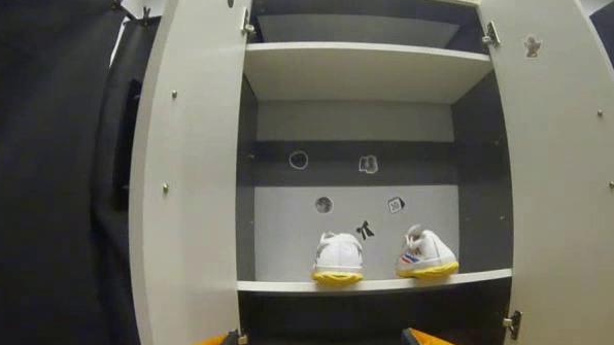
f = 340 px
As for pixel (x=595, y=232) and the shoe cabinet at (x=359, y=159), the farther away is the shoe cabinet at (x=359, y=159).
From where the picture was taken, pixel (x=493, y=91) is about 53.5 cm away.
The camera depth at pixel (x=369, y=241) is 72.0 cm.
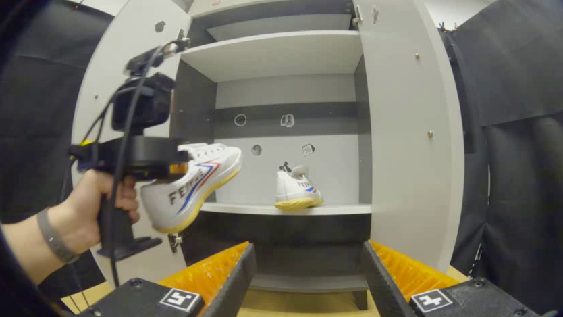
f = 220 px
As for pixel (x=281, y=241) and pixel (x=393, y=123), the farther away is pixel (x=281, y=241).
From where the picture was taken, pixel (x=293, y=82) is about 70.6 cm away.
The camera depth at pixel (x=463, y=78) is 75.3 cm.
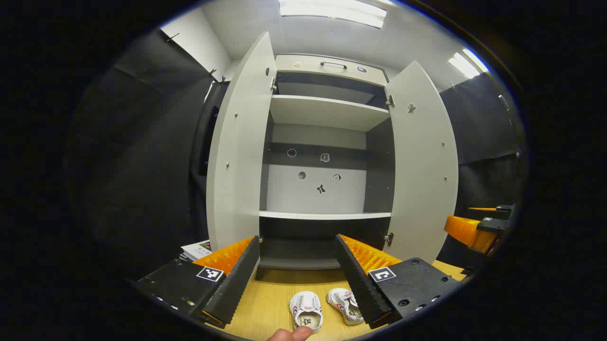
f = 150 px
As for pixel (x=388, y=112) and pixel (x=304, y=139), the farther away is pixel (x=304, y=139).
From where the picture was taken, the shoe cabinet at (x=327, y=113) is about 57.7 cm away.
The camera depth at pixel (x=219, y=170) is 19.8 cm.
